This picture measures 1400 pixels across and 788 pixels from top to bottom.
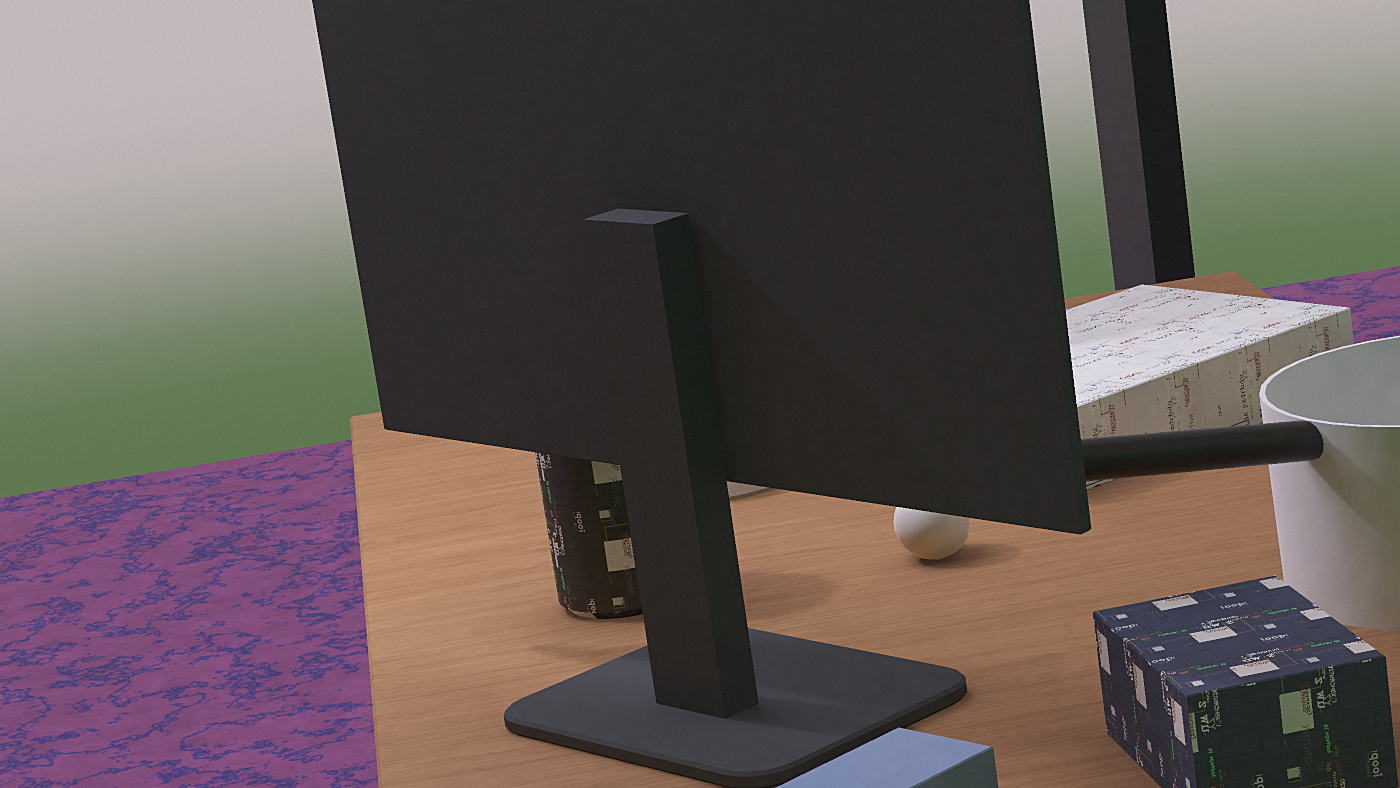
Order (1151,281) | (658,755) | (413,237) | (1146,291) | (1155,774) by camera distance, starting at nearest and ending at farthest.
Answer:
(1155,774) < (658,755) < (413,237) < (1146,291) < (1151,281)

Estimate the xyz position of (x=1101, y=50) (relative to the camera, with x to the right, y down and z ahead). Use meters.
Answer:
(0.480, -0.411, 4.033)

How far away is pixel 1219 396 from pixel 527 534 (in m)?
0.464

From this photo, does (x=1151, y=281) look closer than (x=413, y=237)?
No

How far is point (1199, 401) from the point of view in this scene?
2200 mm

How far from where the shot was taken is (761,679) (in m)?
1.846

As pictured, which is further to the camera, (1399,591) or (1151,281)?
(1151,281)

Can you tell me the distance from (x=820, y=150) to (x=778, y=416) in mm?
153

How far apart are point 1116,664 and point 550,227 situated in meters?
0.398

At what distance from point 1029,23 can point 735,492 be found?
74.0 cm

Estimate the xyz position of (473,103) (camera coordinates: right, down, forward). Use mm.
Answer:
(-124, -160, 1853)

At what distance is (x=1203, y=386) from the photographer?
2.201m

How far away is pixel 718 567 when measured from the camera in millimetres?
1779

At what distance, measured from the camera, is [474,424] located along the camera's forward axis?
1932mm

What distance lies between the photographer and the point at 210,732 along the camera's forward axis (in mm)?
4880

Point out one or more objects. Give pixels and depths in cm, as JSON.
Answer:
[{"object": "box", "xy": [1245, 691], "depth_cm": 156.9}]

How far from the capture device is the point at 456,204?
188.9 centimetres

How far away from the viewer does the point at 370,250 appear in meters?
1.961
